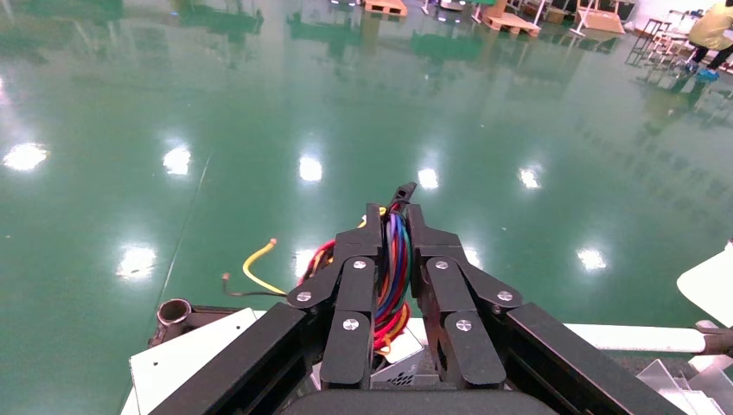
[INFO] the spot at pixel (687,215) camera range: 2.44 meters
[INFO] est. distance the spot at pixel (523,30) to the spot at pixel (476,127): 4.27 meters
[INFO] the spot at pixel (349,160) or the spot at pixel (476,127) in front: The spot at pixel (349,160)
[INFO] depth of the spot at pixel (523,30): 6.07 meters
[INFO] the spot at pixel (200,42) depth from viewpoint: 3.20 meters
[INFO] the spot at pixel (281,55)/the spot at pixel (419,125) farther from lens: The spot at pixel (281,55)
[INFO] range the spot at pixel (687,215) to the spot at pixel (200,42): 3.89 meters
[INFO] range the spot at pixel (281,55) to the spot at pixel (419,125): 1.47 meters
